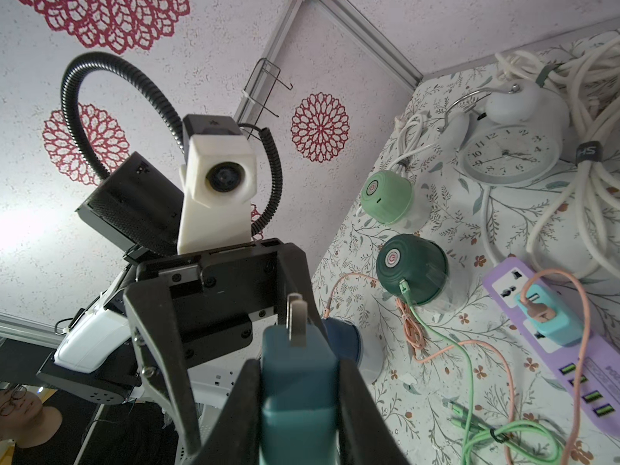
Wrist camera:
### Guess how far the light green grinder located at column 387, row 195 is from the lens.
0.449m.

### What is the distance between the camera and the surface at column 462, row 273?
0.394m.

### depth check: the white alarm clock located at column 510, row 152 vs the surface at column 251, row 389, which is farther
The white alarm clock located at column 510, row 152.

